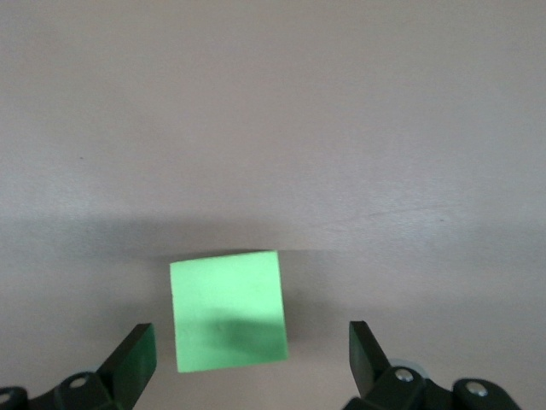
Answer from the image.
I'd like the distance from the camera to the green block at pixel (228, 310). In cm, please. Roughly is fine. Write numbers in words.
Eighteen centimetres.

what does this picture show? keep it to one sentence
it shows a light green square on a plain grey surface, with the two black fingers of a gripper at the bottom of the view.

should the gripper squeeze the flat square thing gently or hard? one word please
gently

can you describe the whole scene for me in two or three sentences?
a bright green square with a soft shadow across its lower part sits on a plain greyish surface. two black gripper fingers with visible screws poke in from the bottom left and bottom right. the rest of the surface looks empty, with some soft shadows and a bit of glare.

